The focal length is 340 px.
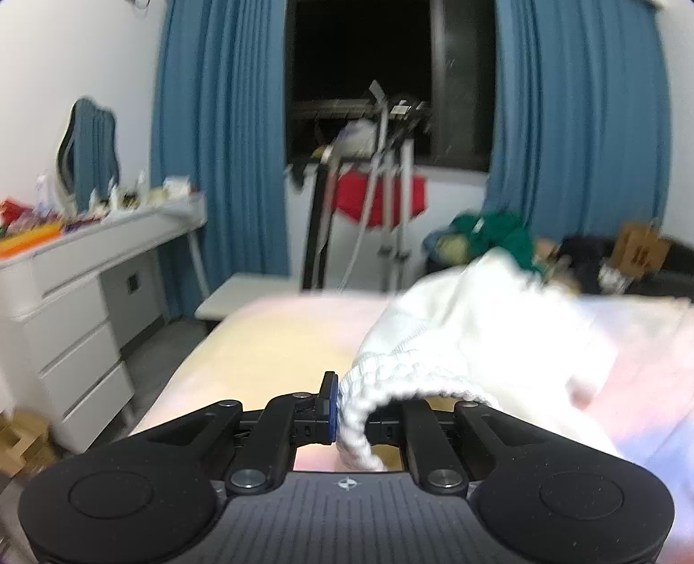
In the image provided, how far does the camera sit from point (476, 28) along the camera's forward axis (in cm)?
146.4

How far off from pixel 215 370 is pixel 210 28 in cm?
195.1

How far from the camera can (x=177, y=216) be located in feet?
4.774

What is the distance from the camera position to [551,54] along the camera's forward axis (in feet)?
4.263

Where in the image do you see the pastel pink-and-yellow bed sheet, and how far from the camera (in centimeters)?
[264,342], 49.6 centimeters

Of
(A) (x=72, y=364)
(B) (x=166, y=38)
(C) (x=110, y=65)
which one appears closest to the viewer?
(A) (x=72, y=364)

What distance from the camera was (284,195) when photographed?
178.3cm

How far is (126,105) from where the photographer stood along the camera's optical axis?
136.2cm

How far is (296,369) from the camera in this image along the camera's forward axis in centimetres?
43.7

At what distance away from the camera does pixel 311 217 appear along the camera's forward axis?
1017mm

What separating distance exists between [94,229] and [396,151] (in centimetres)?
112.5

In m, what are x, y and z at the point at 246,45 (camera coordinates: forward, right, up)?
(1.462, -0.552, 1.313)

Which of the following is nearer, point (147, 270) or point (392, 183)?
point (392, 183)

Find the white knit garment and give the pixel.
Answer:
(471, 329)

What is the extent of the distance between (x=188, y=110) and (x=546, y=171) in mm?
2056

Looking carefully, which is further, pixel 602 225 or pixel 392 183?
pixel 602 225

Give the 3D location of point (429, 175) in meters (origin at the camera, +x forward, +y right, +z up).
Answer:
(1.712, 0.443, 0.573)

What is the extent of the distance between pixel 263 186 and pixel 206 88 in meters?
0.698

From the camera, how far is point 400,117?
105.6cm
